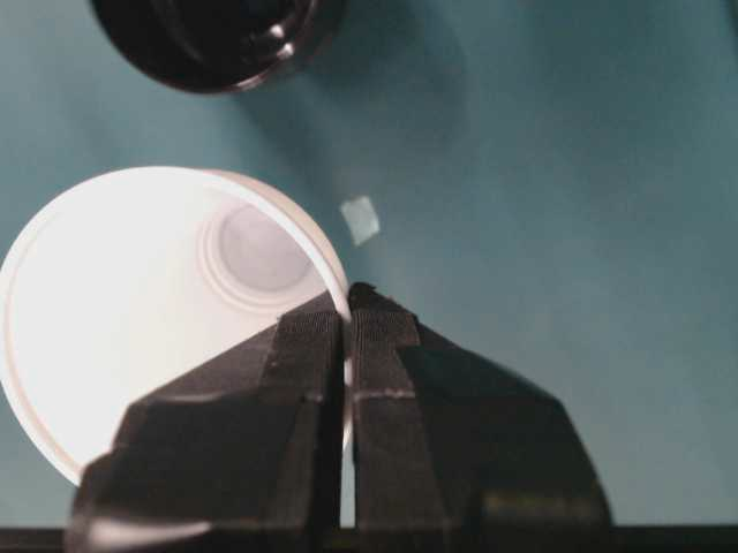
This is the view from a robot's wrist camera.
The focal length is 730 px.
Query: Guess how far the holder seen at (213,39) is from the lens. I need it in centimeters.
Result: Somewhere near 26.6 cm.
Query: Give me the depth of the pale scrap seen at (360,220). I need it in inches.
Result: Close to 11.6 in.
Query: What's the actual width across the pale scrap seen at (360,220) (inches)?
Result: My estimate is 0.5 in.
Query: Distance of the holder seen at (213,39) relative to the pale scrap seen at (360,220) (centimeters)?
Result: roughly 8.8 cm
